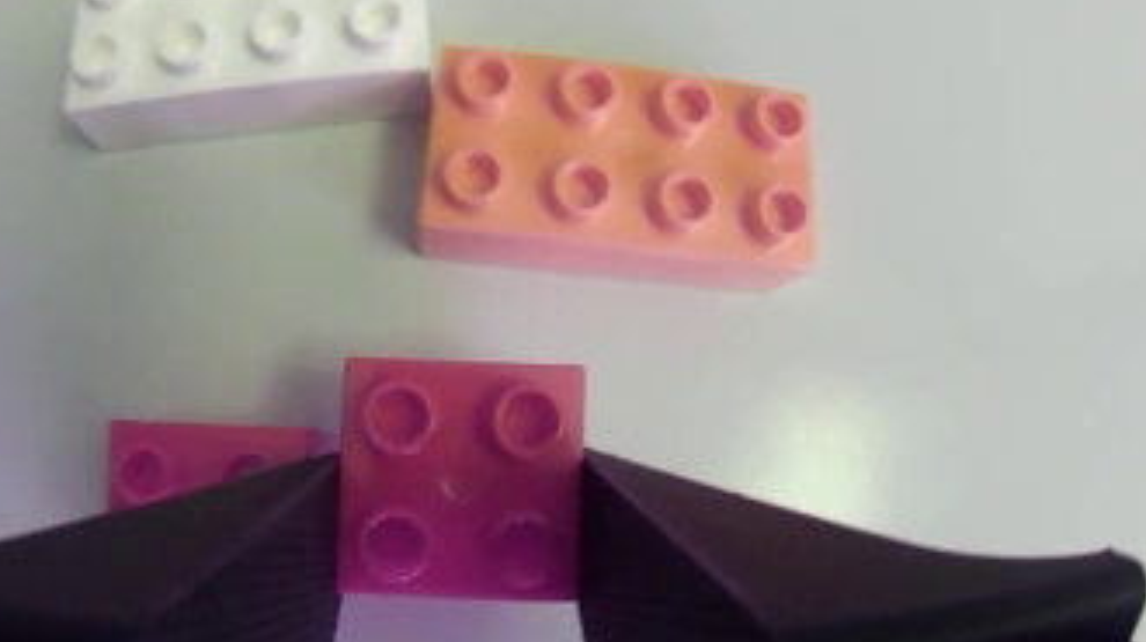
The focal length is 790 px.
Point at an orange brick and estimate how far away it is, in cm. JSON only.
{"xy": [612, 168], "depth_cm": 11.9}
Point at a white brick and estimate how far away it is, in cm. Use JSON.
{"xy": [248, 36], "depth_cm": 12.3}
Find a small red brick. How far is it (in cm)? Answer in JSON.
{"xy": [460, 473], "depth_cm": 9.8}
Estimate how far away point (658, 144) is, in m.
0.120
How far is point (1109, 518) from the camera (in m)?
0.125
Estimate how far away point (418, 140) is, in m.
0.140
